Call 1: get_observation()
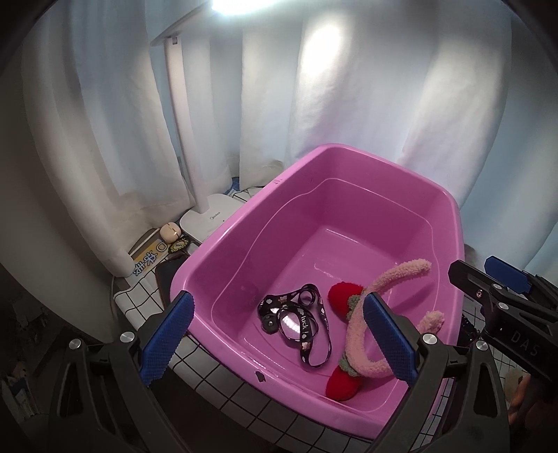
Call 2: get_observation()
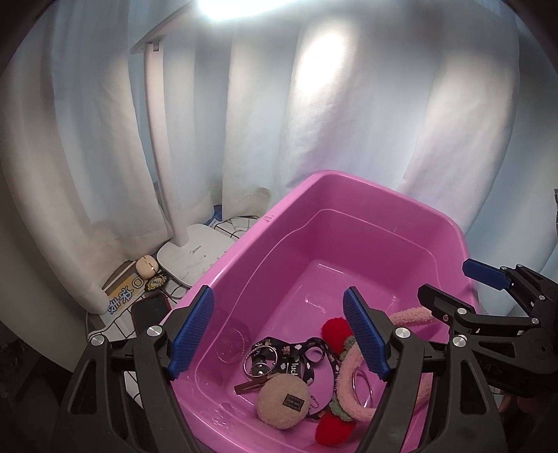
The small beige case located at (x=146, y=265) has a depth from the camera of thirty-six centimetres.
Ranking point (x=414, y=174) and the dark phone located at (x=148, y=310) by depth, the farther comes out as the dark phone located at (x=148, y=310).
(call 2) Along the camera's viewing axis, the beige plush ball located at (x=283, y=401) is nineteen centimetres out.
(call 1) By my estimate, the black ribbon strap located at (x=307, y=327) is thirty centimetres from the camera.
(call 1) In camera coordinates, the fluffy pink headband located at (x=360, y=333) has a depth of twenty-four centimetres.
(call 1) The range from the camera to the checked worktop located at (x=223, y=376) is twenty-six centimetres.
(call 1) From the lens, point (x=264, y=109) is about thirty-eight centimetres away.
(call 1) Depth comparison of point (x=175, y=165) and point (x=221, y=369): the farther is point (x=175, y=165).
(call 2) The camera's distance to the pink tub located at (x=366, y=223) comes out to thirty-three centimetres.
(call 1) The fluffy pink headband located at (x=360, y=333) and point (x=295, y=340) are eleven centimetres apart.
